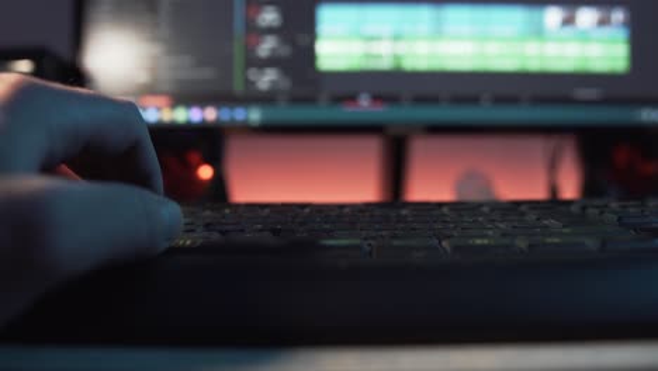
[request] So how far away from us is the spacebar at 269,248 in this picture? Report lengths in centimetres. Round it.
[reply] roughly 23 cm
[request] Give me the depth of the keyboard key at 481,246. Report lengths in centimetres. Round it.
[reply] roughly 23 cm
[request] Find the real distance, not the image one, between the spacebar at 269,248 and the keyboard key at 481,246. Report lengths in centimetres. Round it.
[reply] roughly 6 cm
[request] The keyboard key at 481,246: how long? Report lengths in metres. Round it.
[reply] roughly 0.02 m
